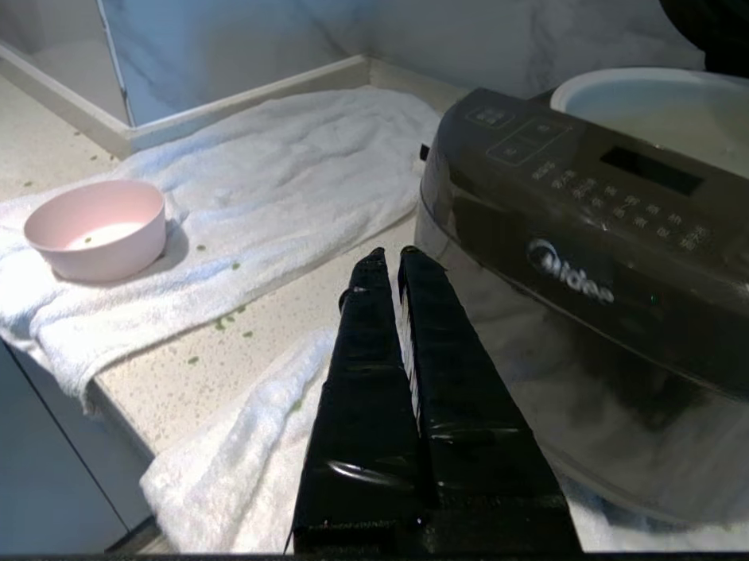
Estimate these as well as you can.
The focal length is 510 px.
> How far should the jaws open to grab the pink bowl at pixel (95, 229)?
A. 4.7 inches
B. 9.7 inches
A.
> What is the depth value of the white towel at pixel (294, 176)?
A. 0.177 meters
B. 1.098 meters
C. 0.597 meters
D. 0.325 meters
C.
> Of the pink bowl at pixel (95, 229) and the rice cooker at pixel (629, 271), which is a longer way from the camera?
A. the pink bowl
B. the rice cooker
A.
